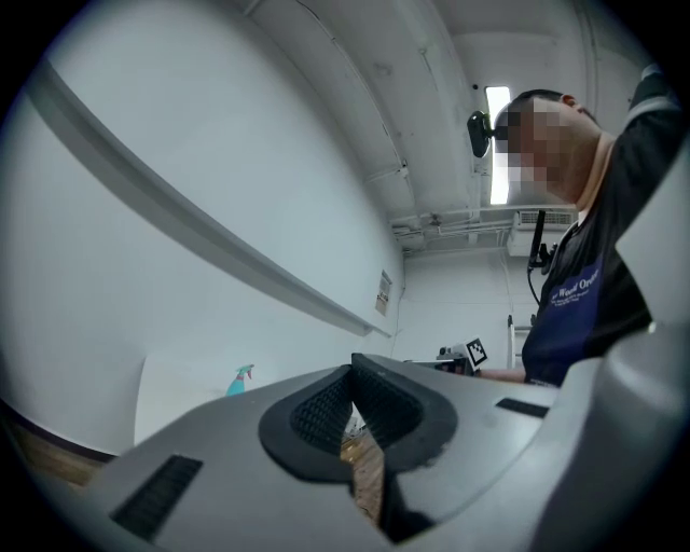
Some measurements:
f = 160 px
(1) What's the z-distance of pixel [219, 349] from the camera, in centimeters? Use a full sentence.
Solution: Pixel [219, 349] sits 71.6 cm from the camera.
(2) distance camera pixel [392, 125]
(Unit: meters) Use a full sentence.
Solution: Pixel [392, 125] has a depth from the camera of 1.415 m.
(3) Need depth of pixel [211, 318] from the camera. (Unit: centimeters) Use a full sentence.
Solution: Pixel [211, 318] has a depth from the camera of 70.2 cm.
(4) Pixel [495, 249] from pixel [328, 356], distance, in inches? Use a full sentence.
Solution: The direct distance between pixel [495, 249] and pixel [328, 356] works out to 121.7 in.
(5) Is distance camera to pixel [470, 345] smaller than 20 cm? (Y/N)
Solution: N
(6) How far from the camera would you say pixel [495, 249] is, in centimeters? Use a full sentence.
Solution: Pixel [495, 249] sits 225.5 cm from the camera.
